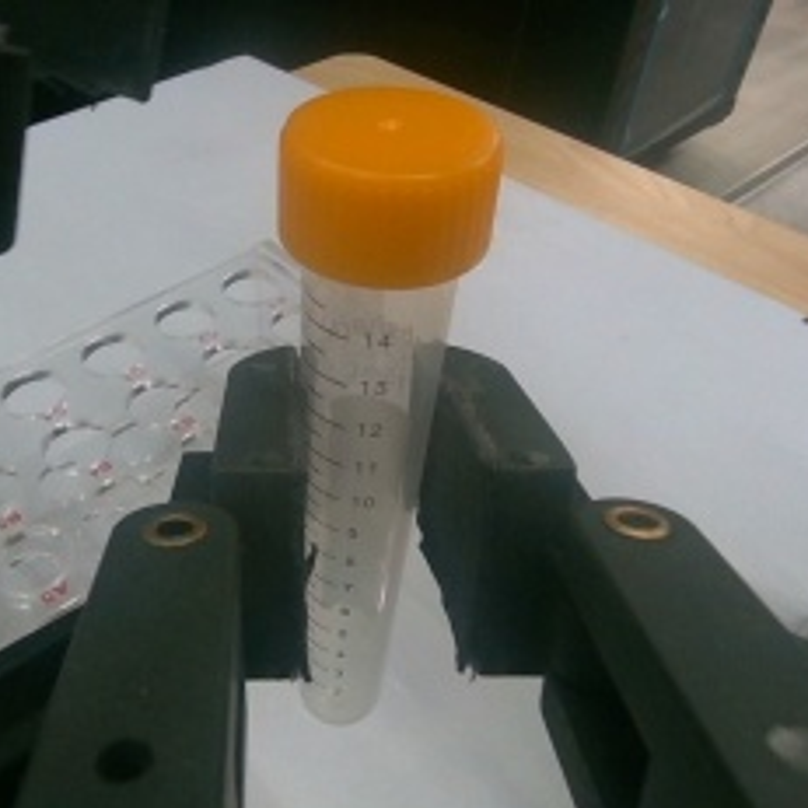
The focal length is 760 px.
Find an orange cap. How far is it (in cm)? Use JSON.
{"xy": [393, 148], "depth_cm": 6.0}
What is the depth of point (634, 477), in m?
0.27
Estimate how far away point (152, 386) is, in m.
0.21
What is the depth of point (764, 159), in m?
1.83
